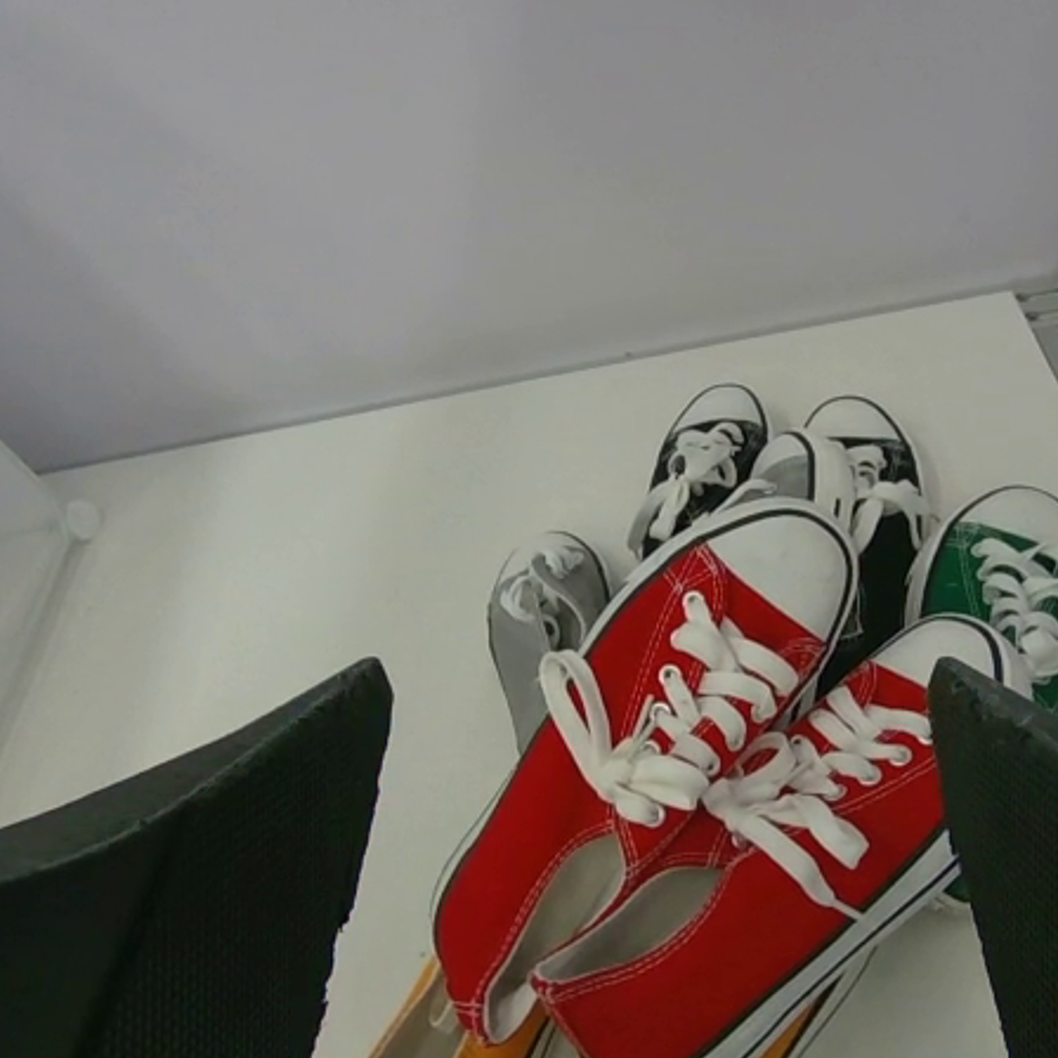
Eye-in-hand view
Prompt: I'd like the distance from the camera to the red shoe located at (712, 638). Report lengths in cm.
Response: Approximately 38.1cm

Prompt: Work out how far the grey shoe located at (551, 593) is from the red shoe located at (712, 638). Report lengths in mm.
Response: Approximately 150mm

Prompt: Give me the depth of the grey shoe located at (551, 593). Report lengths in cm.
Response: Approximately 50.7cm

